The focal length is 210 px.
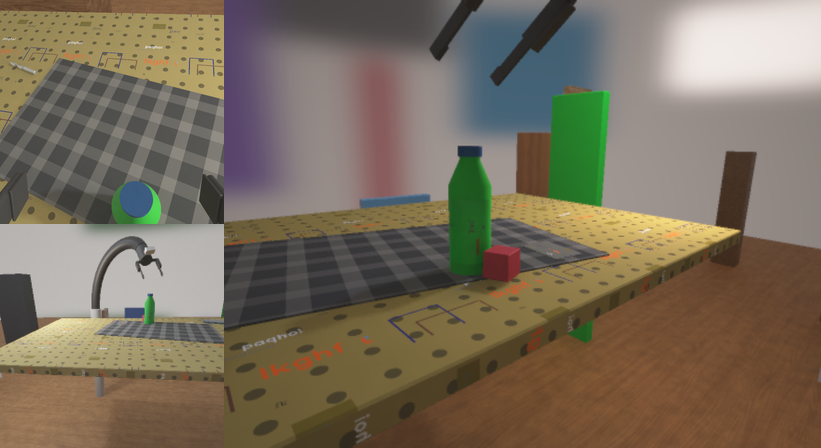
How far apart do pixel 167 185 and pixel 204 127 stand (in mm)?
133

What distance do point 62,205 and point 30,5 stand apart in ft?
4.471

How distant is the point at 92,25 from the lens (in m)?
0.600

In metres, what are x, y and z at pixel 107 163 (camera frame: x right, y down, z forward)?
(-0.007, 0.094, 0.370)

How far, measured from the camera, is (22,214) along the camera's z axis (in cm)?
33.9

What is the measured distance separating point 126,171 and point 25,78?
1.122 feet

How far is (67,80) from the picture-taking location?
489 mm

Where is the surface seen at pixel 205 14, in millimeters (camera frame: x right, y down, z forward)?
(834, -873, 1875)

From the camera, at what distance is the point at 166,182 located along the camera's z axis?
1.131ft

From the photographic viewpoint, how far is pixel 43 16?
65.0 cm

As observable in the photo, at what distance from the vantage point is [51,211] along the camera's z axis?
1.109 feet

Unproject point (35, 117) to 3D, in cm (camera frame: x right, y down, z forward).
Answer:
(-16.6, 1.2, 44.0)

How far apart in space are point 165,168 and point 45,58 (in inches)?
15.95

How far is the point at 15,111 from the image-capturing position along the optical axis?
0.456 m

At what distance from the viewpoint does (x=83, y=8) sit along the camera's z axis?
1.255 meters

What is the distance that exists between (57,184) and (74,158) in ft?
0.172

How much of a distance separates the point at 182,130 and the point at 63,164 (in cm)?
23.1

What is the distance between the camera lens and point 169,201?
32.9 cm
